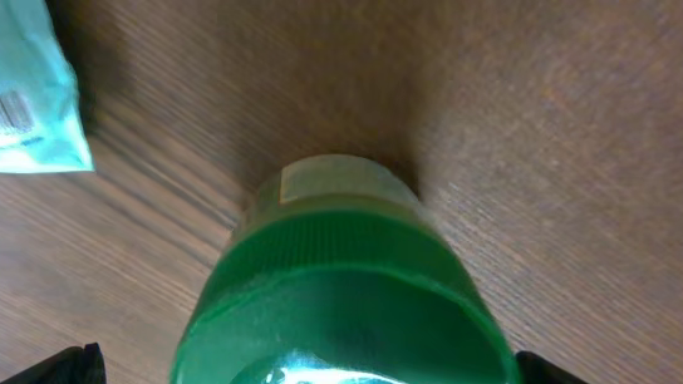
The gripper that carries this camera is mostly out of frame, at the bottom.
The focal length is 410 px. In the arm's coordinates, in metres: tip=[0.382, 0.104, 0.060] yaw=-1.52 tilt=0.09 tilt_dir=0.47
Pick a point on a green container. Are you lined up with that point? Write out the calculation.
Green container: pixel (345, 355)
Where the gripper would land: (293, 373)
Offset right in the image ≈ 0.011 m
Offset up in the image ≈ 0.015 m
Image right, in the arm's axes = (cos(yaw), sin(yaw)) = (cos(-1.52), sin(-1.52)) = (0.051, -0.999)
Image up, in the arm's axes = (-sin(yaw), cos(yaw)) = (0.999, 0.051)
Move = offset right × image right + offset up × image up = 0.011 × (0.051, -0.999) + 0.015 × (0.999, 0.051) = (0.016, -0.010) m
Goal = tip + move = (0.382, 0.104) + (0.016, -0.010) = (0.398, 0.094) m
Length of the move = √(0.016² + (-0.010)²) = 0.019 m
Lined up (within 0.02 m)? 0.019 < 0.02, so yes
